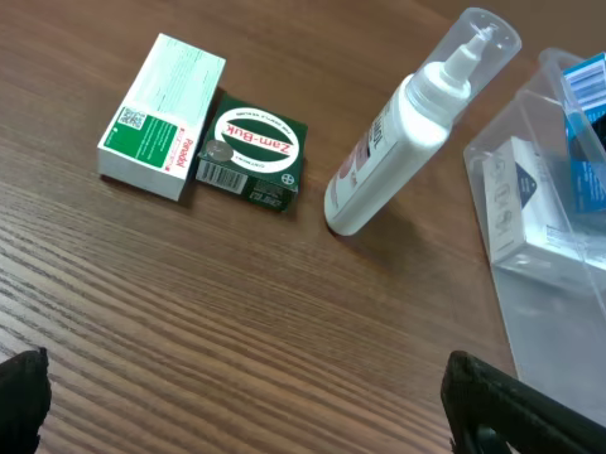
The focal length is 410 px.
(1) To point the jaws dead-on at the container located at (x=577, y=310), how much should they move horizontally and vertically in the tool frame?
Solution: 18.3 cm to the right, then 6.7 cm down
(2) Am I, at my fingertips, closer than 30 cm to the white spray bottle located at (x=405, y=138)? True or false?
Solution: true
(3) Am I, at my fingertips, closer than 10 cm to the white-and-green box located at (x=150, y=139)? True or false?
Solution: false
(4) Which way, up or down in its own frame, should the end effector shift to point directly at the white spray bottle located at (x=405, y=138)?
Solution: up
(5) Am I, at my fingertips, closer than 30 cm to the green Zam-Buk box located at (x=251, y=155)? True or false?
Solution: true
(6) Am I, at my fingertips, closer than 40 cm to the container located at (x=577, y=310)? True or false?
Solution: true
